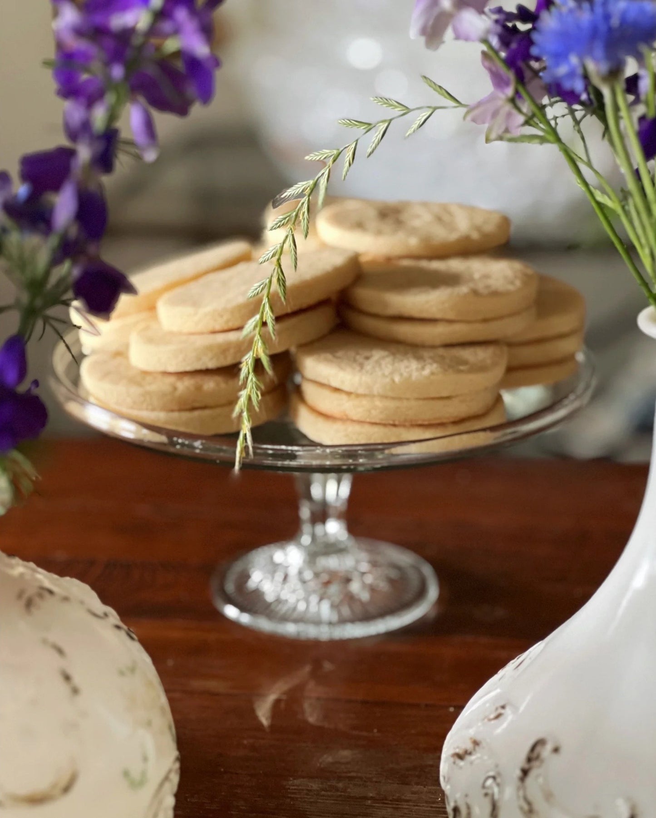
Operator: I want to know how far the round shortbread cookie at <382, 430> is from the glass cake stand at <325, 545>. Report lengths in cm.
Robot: The direct distance between the round shortbread cookie at <382, 430> and the glass cake stand at <325, 545> works out to 12.0 centimeters.
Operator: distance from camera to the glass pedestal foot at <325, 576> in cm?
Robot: The camera is separated from the glass pedestal foot at <325, 576> by 68.1 centimeters.
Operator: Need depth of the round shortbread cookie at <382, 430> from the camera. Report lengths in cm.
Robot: The round shortbread cookie at <382, 430> sits 59.1 centimeters from the camera.
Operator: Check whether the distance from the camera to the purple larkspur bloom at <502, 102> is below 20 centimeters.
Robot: no
